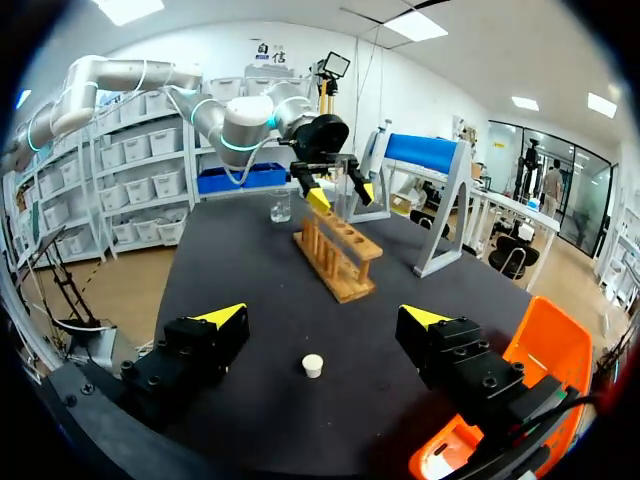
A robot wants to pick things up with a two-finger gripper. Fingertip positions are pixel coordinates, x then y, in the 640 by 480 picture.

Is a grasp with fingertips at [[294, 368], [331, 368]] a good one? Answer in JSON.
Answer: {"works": true}

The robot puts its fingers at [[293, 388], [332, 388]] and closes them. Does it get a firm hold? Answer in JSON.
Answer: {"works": false, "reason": "misses"}

